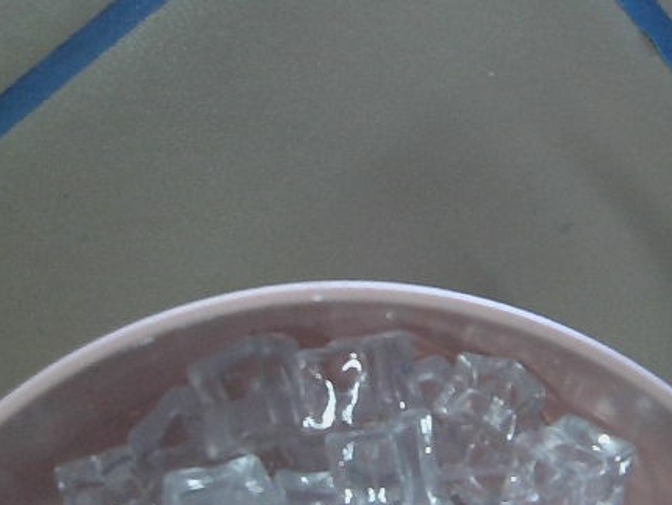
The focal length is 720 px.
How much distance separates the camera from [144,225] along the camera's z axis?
0.231 m

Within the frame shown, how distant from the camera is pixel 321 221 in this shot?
0.751ft

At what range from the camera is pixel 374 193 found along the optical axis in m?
0.228

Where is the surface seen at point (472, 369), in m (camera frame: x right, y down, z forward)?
(0.034, 0.029, 0.180)

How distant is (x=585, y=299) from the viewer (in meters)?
0.227

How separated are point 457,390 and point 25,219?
0.145 metres

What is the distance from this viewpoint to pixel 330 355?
17.9 cm

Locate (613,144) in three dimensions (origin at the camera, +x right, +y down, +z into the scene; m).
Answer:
(0.088, -0.034, 0.226)

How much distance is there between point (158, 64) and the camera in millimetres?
229

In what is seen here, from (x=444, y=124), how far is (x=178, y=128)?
84 millimetres

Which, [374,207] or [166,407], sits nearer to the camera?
[166,407]

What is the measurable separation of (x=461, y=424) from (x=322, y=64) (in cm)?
11.9

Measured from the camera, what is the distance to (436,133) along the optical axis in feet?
0.746

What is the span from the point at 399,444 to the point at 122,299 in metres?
0.104

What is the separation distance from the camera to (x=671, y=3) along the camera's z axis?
8.83 inches

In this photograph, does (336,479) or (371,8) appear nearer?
(336,479)

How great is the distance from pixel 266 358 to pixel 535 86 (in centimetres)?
12.2

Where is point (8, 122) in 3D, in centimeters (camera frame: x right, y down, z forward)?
(-10.2, -4.1, 23.1)

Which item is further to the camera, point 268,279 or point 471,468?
point 268,279

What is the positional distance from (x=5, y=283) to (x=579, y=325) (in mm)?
182

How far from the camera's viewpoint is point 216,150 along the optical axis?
0.753ft
